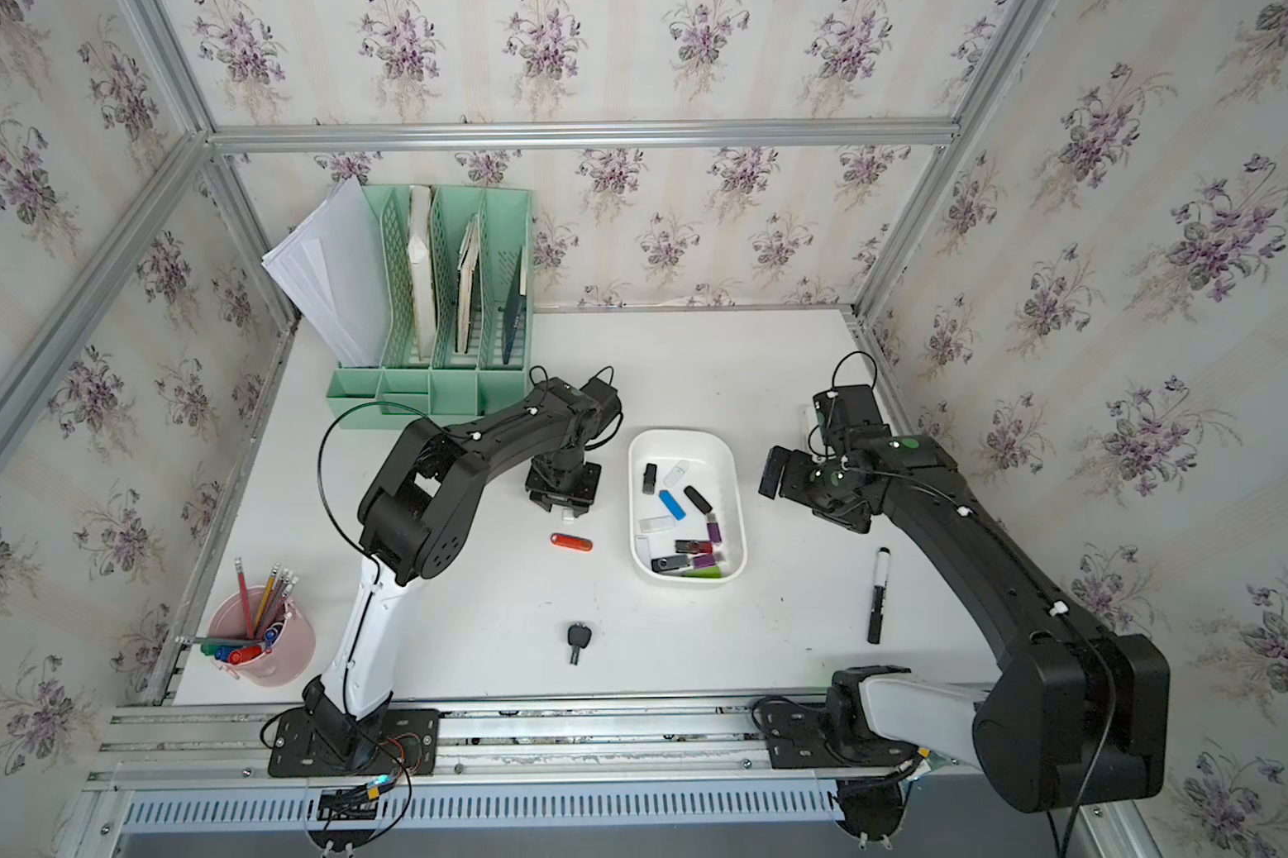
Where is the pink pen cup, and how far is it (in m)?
(230, 626), 0.767 m
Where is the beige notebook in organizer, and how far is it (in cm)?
(467, 297), 104.3 cm
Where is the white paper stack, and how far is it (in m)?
(331, 264), 0.965 m
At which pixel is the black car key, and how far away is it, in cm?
(578, 636), 80.3 cm
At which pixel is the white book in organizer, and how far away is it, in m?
(419, 250), 0.940 m
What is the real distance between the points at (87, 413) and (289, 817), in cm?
53.8
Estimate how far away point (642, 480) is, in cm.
97.6
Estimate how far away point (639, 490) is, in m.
0.97
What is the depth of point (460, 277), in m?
1.01
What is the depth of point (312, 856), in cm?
68.1
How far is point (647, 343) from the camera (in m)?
1.24
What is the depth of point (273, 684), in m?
0.79
